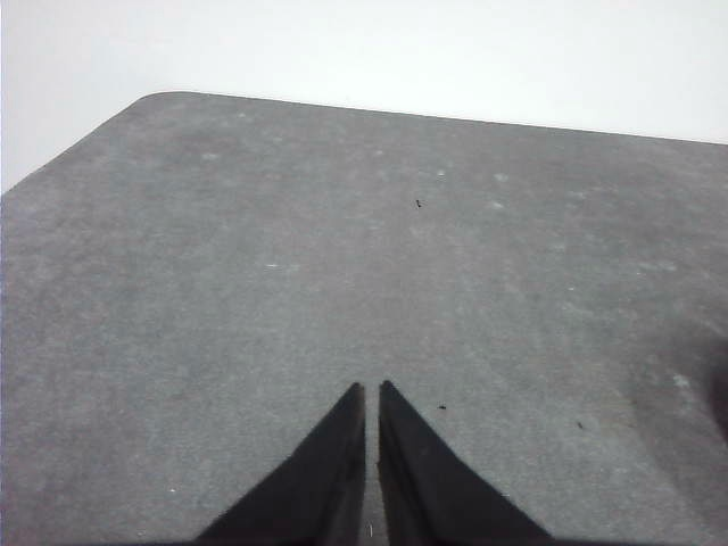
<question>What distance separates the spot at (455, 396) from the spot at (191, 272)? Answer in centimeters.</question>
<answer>19.4cm or so.</answer>
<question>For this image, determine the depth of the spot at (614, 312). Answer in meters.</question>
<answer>The camera is 0.360m from the spot at (614, 312).</answer>
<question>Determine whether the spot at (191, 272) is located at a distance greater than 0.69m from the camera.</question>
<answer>no</answer>
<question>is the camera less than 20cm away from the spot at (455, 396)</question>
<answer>no</answer>
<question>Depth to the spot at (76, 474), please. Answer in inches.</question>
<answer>It's roughly 8.7in from the lens.</answer>
